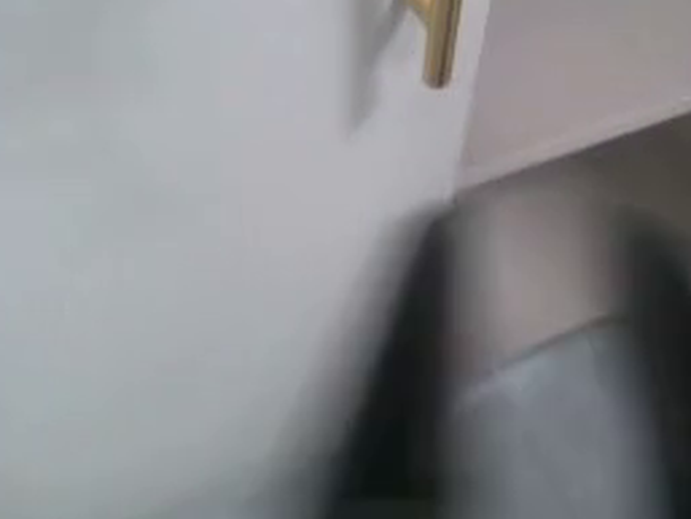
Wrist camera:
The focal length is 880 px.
Along the camera's viewing axis, pixel (186, 82) is 31.9 cm out.
The camera sees pixel (108, 358) at a depth of 45.7 cm.
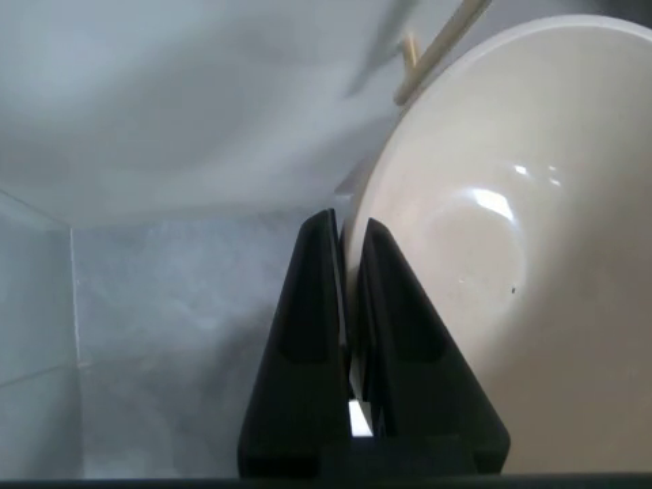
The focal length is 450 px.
Along the camera's viewing axis, pixel (158, 347) is 76.0 cm out.
The camera sees pixel (213, 353) at a depth of 78.4 cm.
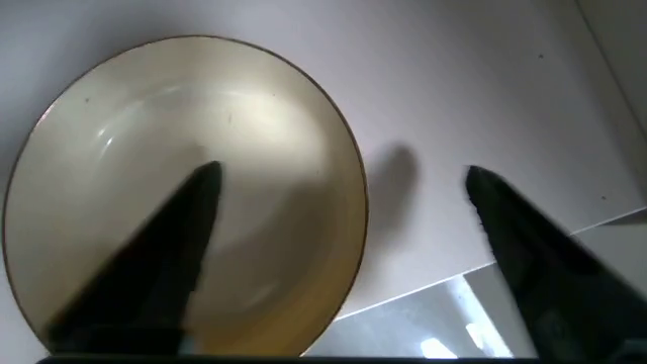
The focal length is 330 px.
Along the camera's viewing axis, pixel (579, 157) is 16.9 cm out.
The camera sees pixel (601, 213) at a depth of 17.0 cm.
